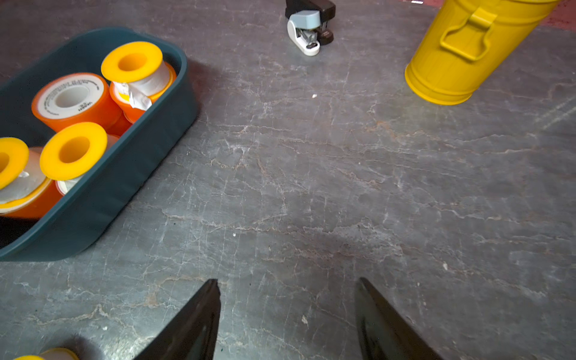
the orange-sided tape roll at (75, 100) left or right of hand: left
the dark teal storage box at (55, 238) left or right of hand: left
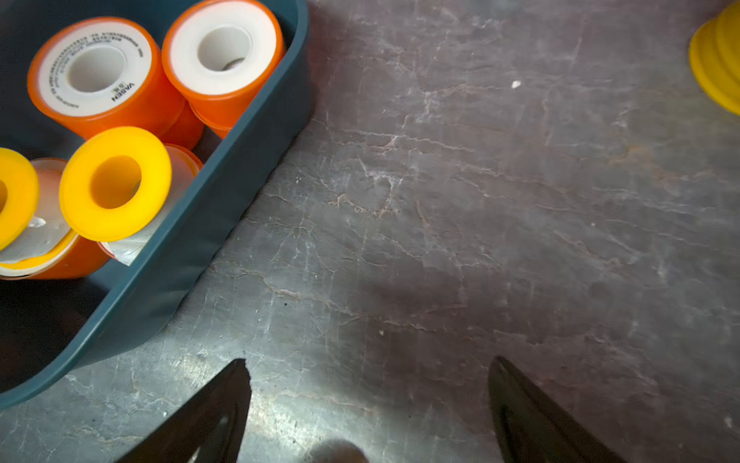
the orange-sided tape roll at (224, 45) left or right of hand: left
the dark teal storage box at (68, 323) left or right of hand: left
